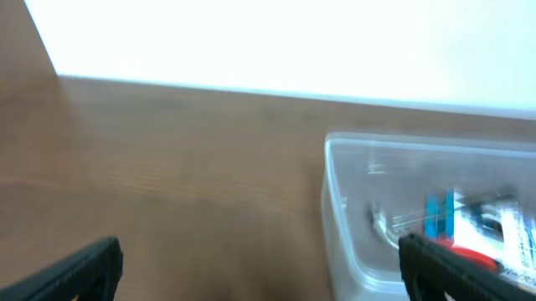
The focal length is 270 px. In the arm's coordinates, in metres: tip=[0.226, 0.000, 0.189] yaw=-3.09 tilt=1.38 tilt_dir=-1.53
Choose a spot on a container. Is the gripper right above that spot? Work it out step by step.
Container: pixel (386, 168)
Where the gripper would land: below the picture
Offset right in the picture ≈ 0.162 m
Offset up in the picture ≈ 0.217 m
Picture right, in the arm's axes = (cos(yaw), sin(yaw)) = (cos(-3.09), sin(-3.09)) = (-0.999, -0.052)
Picture up, in the arm's axes = (-sin(yaw), cos(yaw)) = (0.052, -0.999)
Move = offset right · picture right + offset up · picture up = 0.162 · (-0.999, -0.052) + 0.217 · (0.052, -0.999) = (-0.151, -0.225) m
Target = tip + move = (0.226, 0.000) + (-0.151, -0.225) = (0.075, -0.225) m
Length of the move = √((-0.151)² + (-0.225)²) = 0.271 m
Lined up (within 0.02 m)? 0.271 ≥ 0.02, so no
